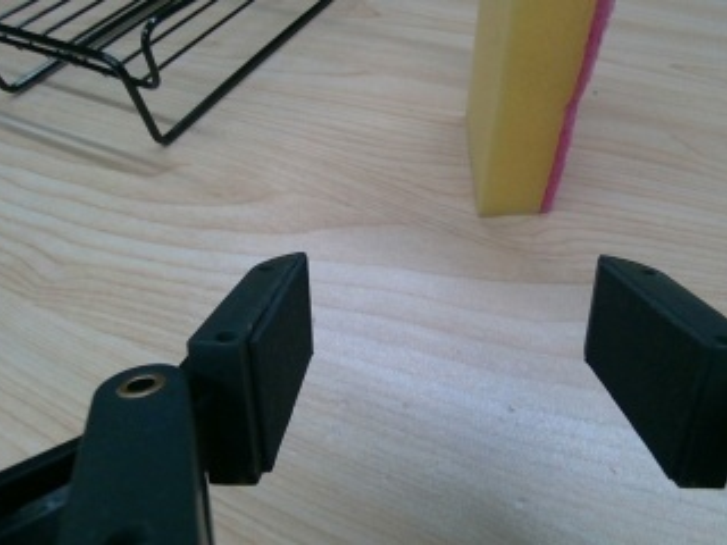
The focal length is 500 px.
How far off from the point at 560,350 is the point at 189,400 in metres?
0.13

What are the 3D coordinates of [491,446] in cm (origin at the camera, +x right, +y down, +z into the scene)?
(4.0, 5.3, 14.8)

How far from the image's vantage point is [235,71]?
0.28 m

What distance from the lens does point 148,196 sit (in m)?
0.23

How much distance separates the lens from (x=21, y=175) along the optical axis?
245mm

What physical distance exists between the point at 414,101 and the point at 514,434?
174 millimetres

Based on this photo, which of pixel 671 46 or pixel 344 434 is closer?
pixel 344 434

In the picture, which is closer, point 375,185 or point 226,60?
point 375,185

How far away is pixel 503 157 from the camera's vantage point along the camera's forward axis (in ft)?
0.57

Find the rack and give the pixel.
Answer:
[123,53]

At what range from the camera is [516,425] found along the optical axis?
15.1cm

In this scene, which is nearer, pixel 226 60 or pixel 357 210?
pixel 357 210

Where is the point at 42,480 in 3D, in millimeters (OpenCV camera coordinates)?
(-40, 26, 66)

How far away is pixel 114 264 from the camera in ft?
0.68

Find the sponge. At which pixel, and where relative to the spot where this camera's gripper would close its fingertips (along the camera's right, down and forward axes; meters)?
(523, 103), offset (0.032, -0.061, 0.045)

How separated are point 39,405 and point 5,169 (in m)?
0.14

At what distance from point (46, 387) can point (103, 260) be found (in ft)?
0.18

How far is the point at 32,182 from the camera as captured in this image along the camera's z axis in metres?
0.24

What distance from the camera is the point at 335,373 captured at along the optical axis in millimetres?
169
